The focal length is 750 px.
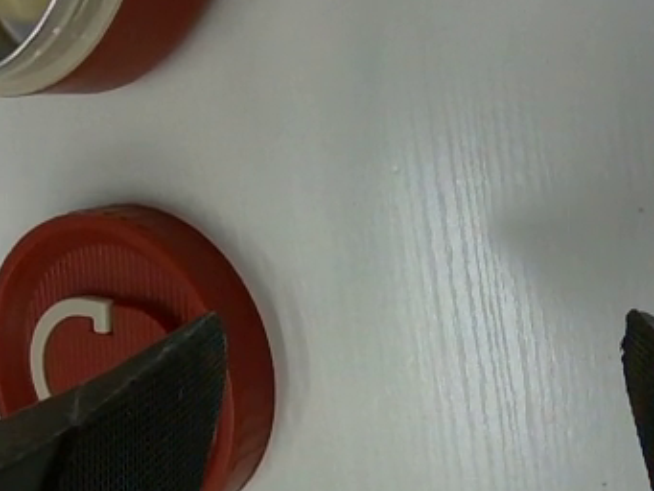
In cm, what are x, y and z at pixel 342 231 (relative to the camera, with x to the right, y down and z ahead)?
(0.5, -0.4, 23.0)

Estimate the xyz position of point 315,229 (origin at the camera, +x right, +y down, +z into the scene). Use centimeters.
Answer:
(-0.3, -0.5, 23.5)

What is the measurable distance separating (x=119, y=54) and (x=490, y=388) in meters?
0.145

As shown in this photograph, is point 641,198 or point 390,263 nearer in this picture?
point 641,198

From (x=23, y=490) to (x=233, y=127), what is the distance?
0.575 ft

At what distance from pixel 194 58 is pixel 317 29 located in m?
0.047

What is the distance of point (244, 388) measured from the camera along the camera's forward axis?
241 millimetres

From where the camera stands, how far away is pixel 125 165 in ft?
0.891

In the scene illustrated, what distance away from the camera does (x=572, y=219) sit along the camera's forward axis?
192 mm

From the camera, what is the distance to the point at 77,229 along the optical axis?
261 mm

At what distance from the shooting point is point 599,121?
18.4 centimetres

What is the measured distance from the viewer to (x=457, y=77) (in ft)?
0.664

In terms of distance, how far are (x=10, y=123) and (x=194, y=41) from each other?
94 millimetres

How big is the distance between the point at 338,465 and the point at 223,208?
9.1 cm

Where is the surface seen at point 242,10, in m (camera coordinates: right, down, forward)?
(-0.026, -0.073, 0.236)

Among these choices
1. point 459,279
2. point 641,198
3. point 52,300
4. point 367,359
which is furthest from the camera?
point 52,300

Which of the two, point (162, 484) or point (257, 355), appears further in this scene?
point (257, 355)

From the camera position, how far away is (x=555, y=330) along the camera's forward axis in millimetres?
199

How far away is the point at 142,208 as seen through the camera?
26.7cm

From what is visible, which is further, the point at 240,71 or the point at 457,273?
the point at 240,71

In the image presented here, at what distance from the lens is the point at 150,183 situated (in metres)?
0.267

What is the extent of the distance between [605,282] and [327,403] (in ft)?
0.324

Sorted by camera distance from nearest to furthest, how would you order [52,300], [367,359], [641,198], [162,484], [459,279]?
1. [162,484]
2. [641,198]
3. [459,279]
4. [367,359]
5. [52,300]
